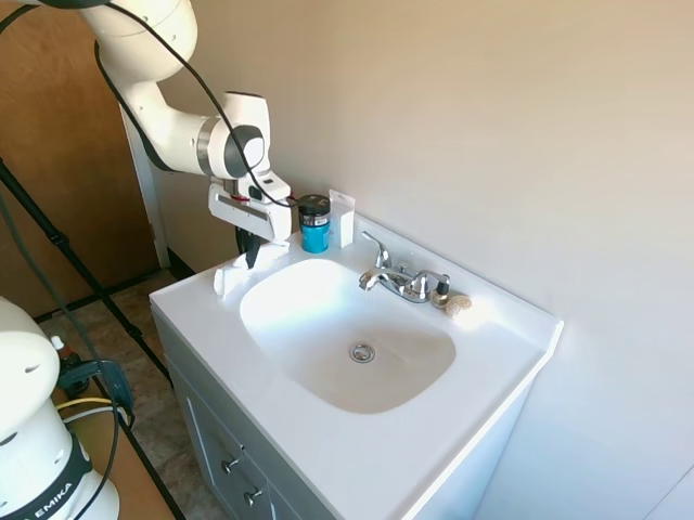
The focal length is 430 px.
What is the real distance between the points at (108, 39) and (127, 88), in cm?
10.8
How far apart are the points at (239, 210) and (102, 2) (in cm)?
51.3
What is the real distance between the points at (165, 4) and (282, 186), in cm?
37.4
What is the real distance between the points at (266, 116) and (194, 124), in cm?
13.3
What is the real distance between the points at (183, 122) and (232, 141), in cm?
8.7
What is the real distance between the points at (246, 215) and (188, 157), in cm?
17.8
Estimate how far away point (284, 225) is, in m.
0.793
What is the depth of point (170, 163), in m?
0.685
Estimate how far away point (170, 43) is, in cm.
46.4
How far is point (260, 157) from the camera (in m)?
0.721
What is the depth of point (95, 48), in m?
0.521
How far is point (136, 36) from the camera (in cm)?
44.1
